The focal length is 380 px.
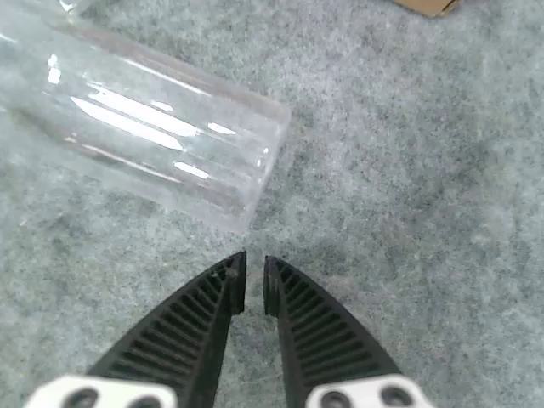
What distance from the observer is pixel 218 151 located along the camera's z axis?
0.476 ft

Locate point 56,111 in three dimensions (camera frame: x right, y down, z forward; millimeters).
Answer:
(-80, -33, 138)

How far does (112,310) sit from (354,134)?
0.369ft

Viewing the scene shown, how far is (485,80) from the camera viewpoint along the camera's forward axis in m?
0.17

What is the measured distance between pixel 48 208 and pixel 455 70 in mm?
169

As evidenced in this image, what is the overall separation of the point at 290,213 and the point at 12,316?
0.10 metres

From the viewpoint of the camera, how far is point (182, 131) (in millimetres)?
144

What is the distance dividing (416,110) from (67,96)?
0.444 feet

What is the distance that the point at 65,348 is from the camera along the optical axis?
5.22 inches

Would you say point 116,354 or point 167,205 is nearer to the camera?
point 116,354

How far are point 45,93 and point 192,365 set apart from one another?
0.11 m

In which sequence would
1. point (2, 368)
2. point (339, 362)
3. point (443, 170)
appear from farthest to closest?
1. point (443, 170)
2. point (2, 368)
3. point (339, 362)

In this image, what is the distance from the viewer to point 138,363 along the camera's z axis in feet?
0.28

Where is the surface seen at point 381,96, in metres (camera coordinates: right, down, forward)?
(0.042, -0.045, 0.158)

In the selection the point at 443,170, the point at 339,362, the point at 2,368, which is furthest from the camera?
the point at 443,170

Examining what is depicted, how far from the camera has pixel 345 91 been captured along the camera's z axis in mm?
156

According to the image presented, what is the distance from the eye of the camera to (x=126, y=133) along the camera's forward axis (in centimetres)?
14.1

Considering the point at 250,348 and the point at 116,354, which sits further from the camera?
the point at 250,348

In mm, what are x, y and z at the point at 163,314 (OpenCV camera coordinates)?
(-31, 29, 101)

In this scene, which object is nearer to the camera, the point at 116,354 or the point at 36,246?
the point at 116,354

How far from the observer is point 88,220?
0.14 m

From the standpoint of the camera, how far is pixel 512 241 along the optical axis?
0.16 m

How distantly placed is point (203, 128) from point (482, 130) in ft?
0.38
